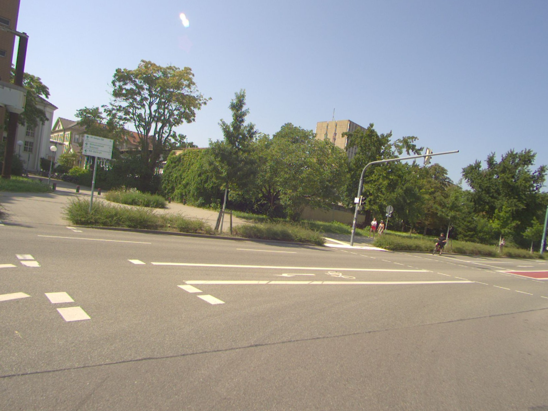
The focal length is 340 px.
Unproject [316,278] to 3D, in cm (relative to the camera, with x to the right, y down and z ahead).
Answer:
(112, 183, 872)

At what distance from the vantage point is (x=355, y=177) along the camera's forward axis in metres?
36.7

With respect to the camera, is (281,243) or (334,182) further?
(334,182)

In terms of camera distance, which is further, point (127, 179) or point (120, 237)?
point (127, 179)

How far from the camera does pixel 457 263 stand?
19982 millimetres

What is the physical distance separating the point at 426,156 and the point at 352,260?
788 centimetres

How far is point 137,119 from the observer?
45698 mm

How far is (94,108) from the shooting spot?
48535 millimetres

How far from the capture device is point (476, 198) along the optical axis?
6363cm

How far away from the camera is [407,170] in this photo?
114 ft

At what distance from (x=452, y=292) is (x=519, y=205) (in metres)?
63.4

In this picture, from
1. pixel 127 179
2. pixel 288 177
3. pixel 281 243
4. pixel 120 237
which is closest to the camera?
pixel 120 237

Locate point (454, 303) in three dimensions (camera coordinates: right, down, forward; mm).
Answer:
(4209, 2200, 7734)

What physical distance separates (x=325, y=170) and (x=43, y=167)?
217 ft

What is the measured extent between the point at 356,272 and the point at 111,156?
1029 centimetres

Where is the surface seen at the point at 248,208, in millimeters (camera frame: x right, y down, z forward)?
(-2753, 304, 36330)

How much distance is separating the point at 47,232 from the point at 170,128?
37873 millimetres

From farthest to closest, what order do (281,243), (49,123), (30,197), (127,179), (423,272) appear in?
(49,123) → (127,179) → (30,197) → (281,243) → (423,272)

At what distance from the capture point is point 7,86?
25.2m

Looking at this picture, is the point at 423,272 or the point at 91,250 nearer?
the point at 91,250

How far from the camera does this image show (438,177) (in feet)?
167

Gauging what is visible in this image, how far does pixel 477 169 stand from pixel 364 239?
176ft

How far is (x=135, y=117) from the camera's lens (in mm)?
44915
